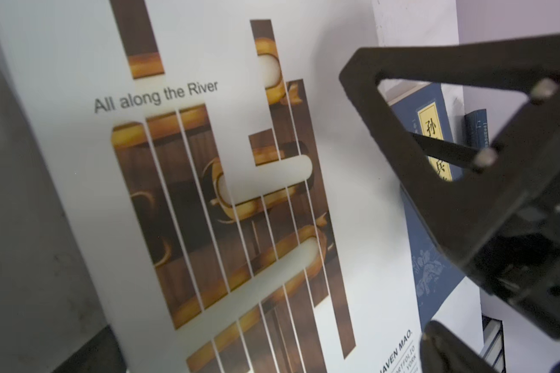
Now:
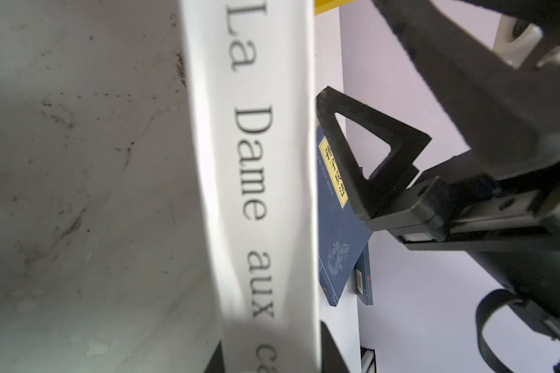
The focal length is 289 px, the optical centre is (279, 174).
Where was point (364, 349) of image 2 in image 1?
[489, 319]
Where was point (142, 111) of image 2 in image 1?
hidden
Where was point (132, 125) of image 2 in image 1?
hidden
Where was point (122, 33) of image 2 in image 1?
hidden
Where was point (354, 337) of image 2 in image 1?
[479, 312]
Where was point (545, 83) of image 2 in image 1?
moved
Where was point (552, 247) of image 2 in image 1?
moved
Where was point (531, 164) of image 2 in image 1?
moved
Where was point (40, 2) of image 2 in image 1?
hidden
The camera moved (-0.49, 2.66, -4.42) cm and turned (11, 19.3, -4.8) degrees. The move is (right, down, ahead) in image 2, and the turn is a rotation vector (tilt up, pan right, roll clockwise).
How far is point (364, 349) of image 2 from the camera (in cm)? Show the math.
Same point in image 1: (489, 319)
Lens distortion: small, but non-square pixels can throw off triangulation
Estimated depth ≈ 51.9 cm
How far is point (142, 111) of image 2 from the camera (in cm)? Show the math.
Same point in image 1: hidden, so can't triangulate
Estimated depth ≈ 16.5 cm
